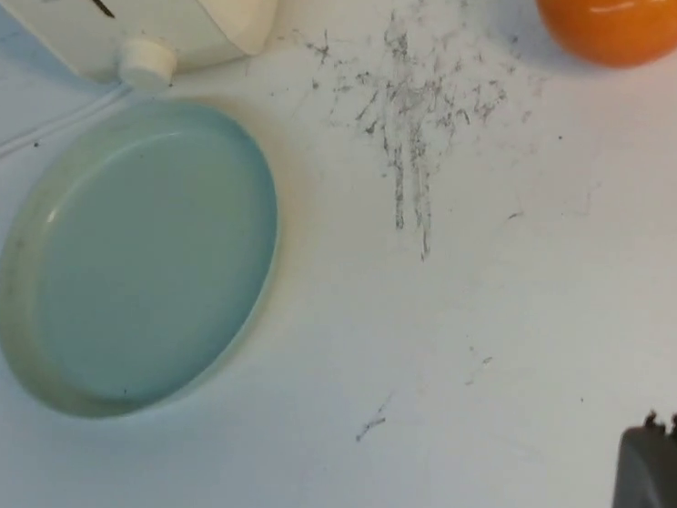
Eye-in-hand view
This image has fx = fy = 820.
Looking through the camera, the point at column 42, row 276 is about 510 mm away.
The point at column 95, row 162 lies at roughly 521 mm from the camera.
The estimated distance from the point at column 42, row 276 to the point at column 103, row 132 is 96 mm.
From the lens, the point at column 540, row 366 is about 363 mm away.
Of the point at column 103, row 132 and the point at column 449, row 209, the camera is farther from the point at column 103, row 132.
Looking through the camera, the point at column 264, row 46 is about 508 mm away.
